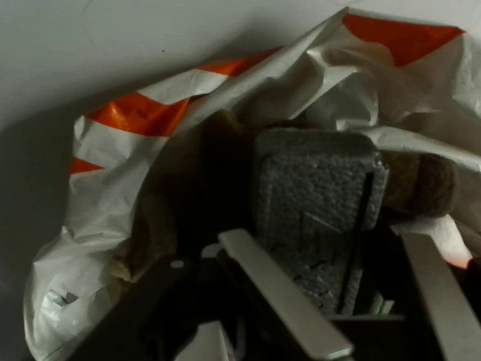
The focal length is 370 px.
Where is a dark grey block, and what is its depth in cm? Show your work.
Pixel: (320, 173)
Edges: (254, 217), (373, 225)
Apparent span = sqrt((373 - 254)**2 + (225 - 217)**2) = 119 px
Actual span ~ 4.5 cm
Depth = focal length * actual span / apparent span = 370 * 4.5 / 119 = 14.0 cm
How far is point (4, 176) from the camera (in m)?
0.285
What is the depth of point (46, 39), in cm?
20.3
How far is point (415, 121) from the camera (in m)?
0.166
